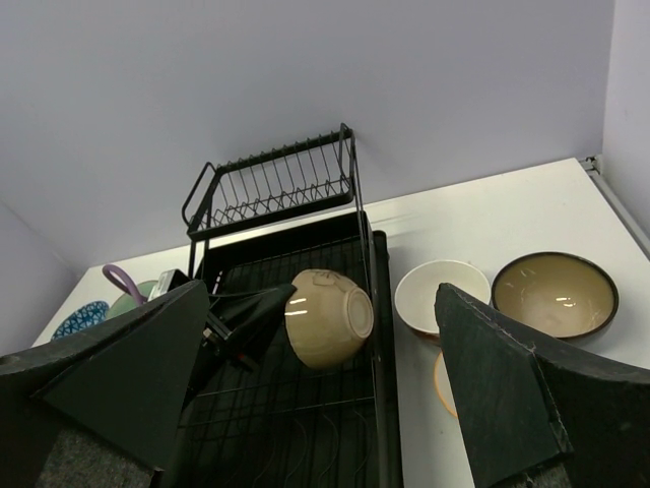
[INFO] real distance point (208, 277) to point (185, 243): 28.2 centimeters
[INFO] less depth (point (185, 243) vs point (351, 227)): point (351, 227)
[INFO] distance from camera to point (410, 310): 51.5 centimeters
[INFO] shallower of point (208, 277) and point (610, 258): point (610, 258)
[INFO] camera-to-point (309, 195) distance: 74.2 centimeters
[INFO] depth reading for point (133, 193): 82.0 centimeters
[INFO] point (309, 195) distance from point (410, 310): 32.0 centimeters
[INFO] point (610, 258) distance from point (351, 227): 35.8 centimeters
